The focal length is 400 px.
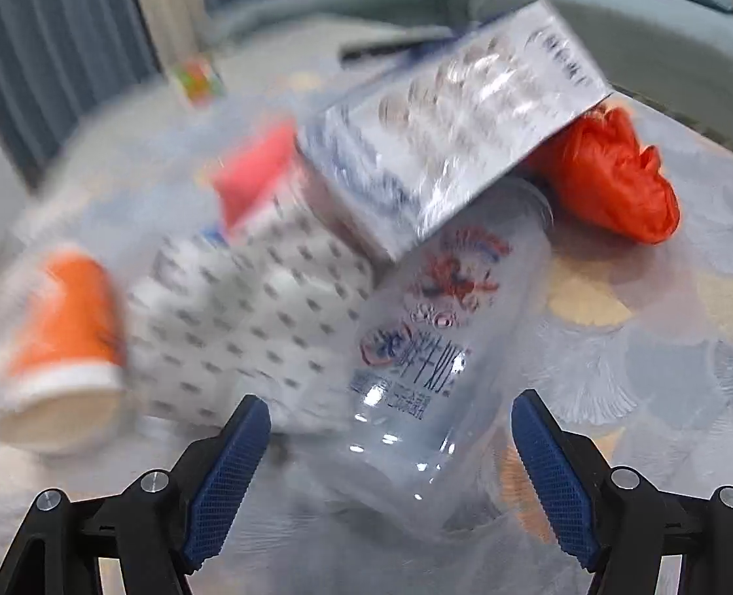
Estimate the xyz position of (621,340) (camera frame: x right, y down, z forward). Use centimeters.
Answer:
(11.1, 1.9, 15.1)

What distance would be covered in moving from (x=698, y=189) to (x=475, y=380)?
0.233m

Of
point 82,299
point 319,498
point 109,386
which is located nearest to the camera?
point 319,498

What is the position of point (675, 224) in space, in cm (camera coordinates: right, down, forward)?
(13.6, -3.3, 13.8)

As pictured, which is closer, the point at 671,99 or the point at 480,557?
the point at 480,557

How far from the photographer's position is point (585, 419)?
0.439 ft

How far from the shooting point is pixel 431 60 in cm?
13.4

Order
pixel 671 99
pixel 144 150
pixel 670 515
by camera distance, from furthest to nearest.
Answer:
pixel 671 99 > pixel 144 150 > pixel 670 515

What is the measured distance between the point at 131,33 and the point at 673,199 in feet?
7.306

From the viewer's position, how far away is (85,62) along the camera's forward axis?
138.4 centimetres

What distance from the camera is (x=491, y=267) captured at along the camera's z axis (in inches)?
5.29

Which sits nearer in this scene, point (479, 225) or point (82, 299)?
point (479, 225)

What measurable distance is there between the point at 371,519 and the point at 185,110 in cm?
57.1

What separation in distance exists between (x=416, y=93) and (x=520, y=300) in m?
0.083

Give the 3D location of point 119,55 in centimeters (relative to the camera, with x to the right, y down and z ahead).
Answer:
(-126.0, -119.9, 146.5)

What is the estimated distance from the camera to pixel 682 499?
60mm

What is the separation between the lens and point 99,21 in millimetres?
1288

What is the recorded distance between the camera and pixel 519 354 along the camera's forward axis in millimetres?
160

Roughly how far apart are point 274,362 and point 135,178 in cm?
35.8

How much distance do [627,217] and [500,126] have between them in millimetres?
64

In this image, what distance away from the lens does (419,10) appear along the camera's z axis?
1.077 m

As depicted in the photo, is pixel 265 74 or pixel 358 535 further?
pixel 265 74

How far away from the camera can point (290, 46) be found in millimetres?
653
